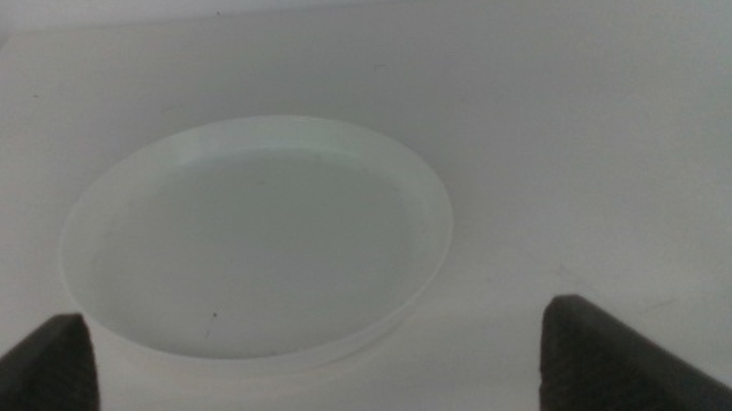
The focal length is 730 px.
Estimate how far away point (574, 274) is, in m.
0.33
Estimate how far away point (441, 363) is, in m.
0.29
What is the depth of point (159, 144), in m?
0.41
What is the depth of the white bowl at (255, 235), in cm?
36.5
